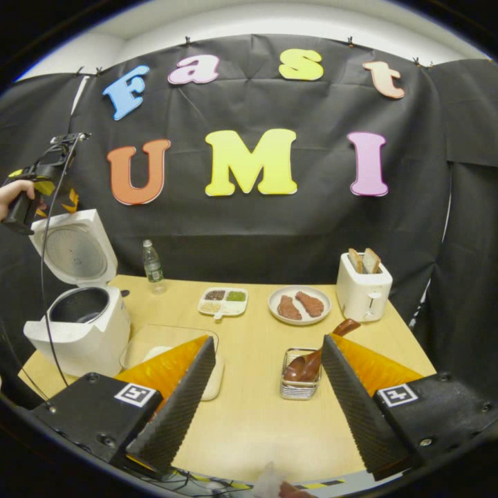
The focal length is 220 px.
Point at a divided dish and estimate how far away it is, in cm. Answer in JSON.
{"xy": [223, 301], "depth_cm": 71.6}
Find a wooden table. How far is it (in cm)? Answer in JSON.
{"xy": [251, 422], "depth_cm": 30.1}
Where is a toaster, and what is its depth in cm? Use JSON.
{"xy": [363, 287], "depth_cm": 54.4}
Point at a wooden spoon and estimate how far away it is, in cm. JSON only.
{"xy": [313, 359], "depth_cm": 35.8}
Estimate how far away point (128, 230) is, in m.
0.860
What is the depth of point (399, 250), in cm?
88.0
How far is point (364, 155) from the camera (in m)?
0.757
